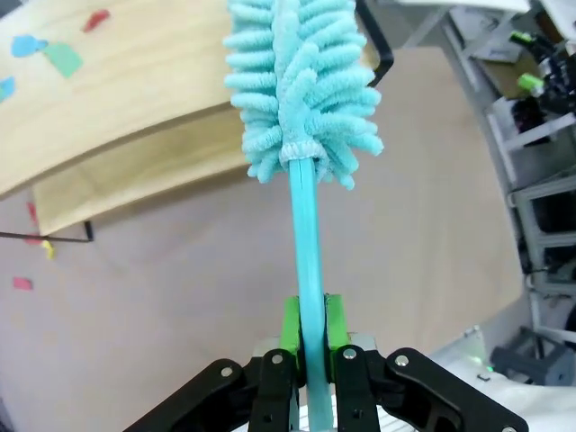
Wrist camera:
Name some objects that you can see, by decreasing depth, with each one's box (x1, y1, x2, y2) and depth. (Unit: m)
- red paper piece: [24, 202, 42, 246], 0.483 m
- red paper piece: [13, 277, 33, 291], 0.469 m
- red paper piece: [82, 9, 111, 32], 0.195 m
- green paper piece: [42, 42, 83, 78], 0.188 m

